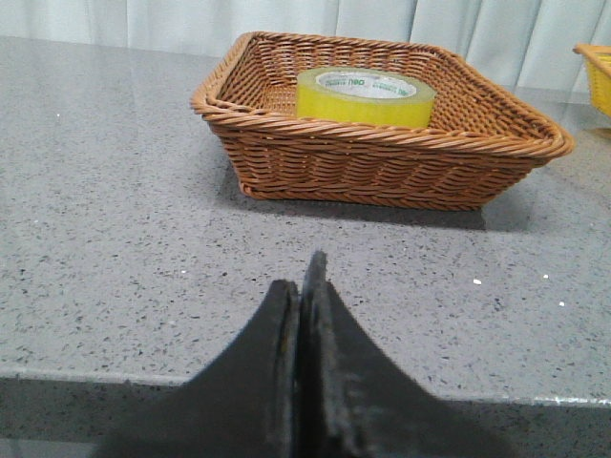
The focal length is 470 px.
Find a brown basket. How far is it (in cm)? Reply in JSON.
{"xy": [382, 162], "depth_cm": 28.7}
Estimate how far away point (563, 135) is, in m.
0.295
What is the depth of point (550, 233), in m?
0.317
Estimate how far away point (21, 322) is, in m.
0.201
